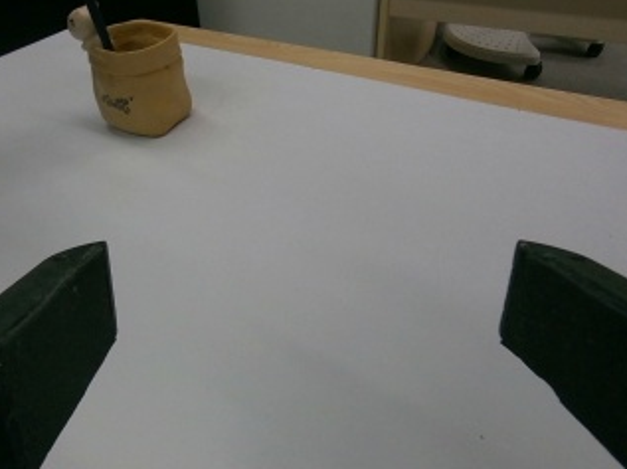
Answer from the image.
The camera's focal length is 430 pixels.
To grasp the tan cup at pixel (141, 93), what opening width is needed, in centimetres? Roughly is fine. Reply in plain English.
The true width of the tan cup at pixel (141, 93) is 8cm.
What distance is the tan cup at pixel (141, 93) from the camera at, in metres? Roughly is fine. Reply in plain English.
In camera coordinates, the tan cup at pixel (141, 93) has a depth of 0.35m.
